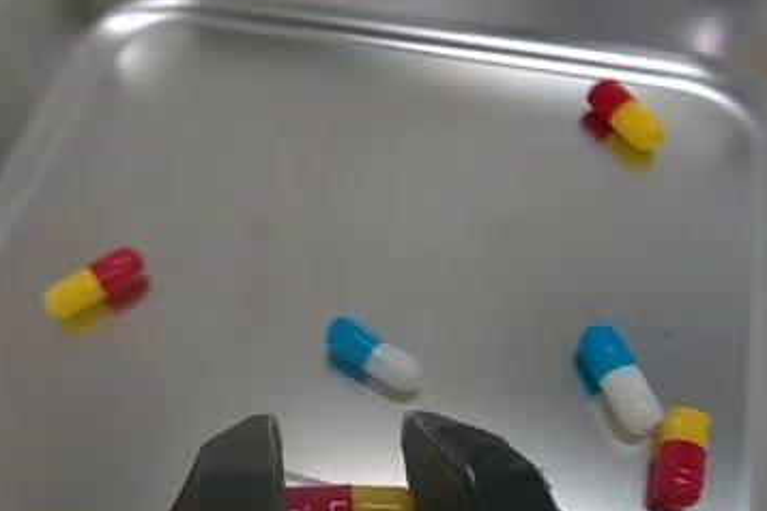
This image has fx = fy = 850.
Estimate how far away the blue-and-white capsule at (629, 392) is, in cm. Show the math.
Physical size: about 2.2 cm
Edges: (586, 328), (653, 428)
Size in the image = sqrt((653 - 586)^2 + (428 - 328)^2) = 120 px
Depth = focal length * physical size / size in the image = 850 * 2.2 / 120 = 15.6 cm
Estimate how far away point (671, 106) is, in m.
0.193
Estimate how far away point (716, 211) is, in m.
0.175
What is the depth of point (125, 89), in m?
0.217
